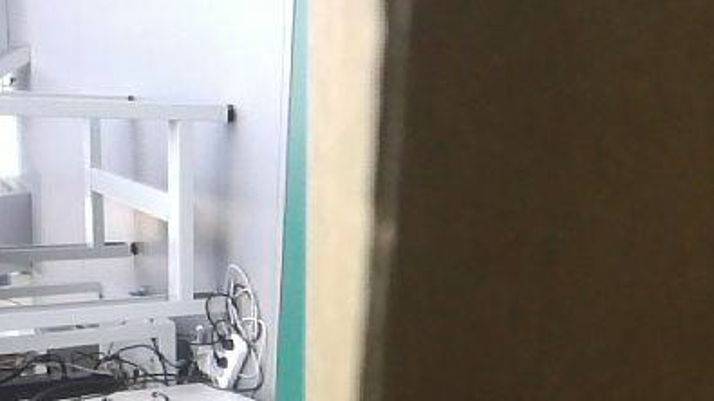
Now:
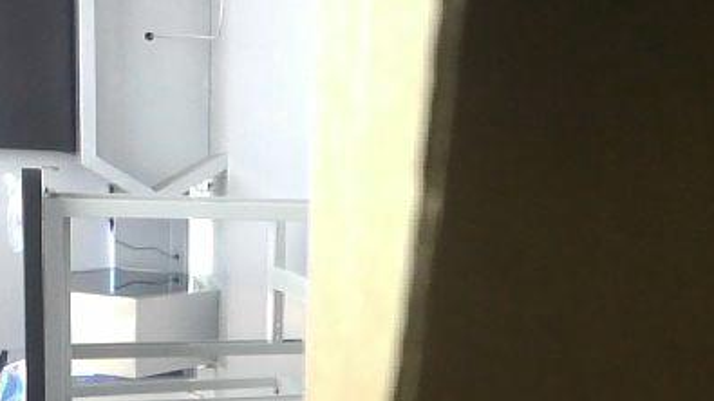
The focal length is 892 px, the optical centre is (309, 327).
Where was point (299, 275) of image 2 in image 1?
[119, 176]
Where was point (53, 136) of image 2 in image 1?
out of view
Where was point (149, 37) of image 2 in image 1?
out of view
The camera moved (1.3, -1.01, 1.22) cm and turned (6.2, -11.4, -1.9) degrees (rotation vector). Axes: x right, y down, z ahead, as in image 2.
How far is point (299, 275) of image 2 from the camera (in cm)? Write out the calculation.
In image 1: (119, 176)
Lens distortion: small
Corrected for the turn = (119, 176) rotated by (-6.2, 11.4, 1.9) degrees = (304, 273)
Disparity in x = 304 - 299 = 5 px, too small to triangulate
Depth: about 366.4 cm
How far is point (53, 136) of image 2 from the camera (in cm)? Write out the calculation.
In image 1: out of view, so can't triangulate
Depth: about 476.1 cm
